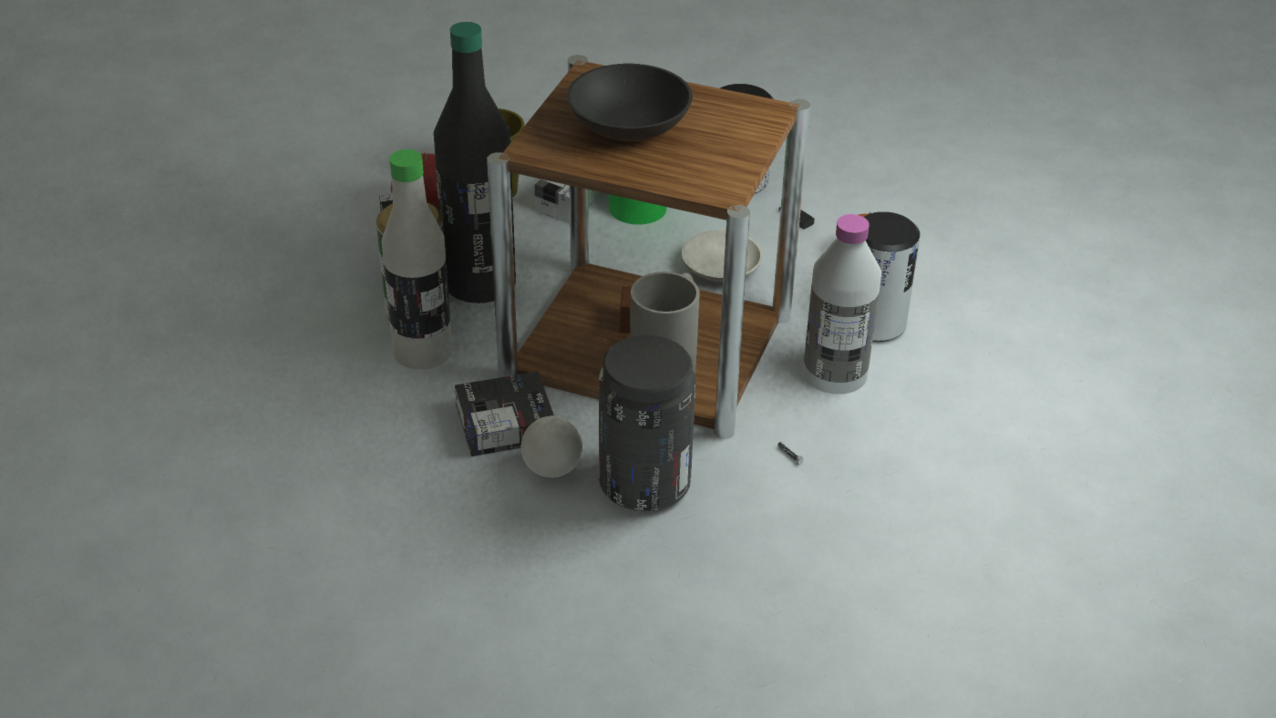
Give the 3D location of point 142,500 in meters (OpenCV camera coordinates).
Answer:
(-0.451, 0.129, 1.505)

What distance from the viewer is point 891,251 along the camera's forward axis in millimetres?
1619

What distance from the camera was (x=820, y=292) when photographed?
61.78 inches

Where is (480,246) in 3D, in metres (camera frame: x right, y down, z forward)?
(-0.161, -0.115, 1.691)

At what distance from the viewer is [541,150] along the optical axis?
1.494 m

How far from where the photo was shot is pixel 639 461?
145.7 centimetres

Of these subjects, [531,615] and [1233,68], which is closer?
[531,615]

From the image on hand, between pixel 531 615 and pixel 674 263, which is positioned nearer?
pixel 531 615

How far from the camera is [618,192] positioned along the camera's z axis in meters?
1.458

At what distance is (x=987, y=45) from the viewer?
2.179 meters

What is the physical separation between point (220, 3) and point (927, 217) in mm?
1017

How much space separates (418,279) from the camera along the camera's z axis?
1581mm

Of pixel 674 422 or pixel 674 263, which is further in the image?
pixel 674 263

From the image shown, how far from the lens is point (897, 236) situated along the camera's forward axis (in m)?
1.631

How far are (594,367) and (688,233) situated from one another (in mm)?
267

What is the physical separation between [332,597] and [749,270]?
0.603m

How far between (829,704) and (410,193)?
0.602m
